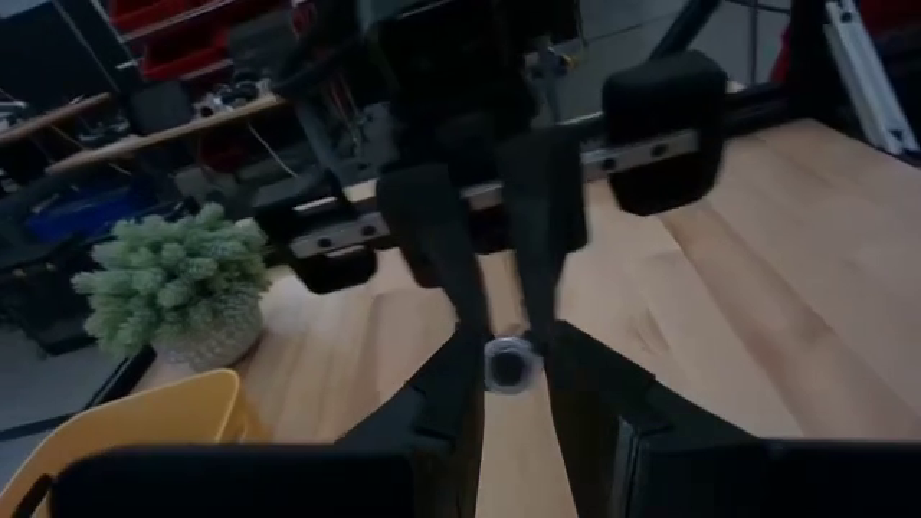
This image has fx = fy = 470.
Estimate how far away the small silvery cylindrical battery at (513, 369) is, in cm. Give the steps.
Physical span ≈ 1.4 cm
Edges: (513, 337), (513, 393)
Span in the image = 393 - 337 = 56 px
Depth = focal length × physical span / span in the image = 470 × 1.4 / 56 = 11.8 cm
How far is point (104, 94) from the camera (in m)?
3.140
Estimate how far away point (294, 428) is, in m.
0.345
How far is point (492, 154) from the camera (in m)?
0.182
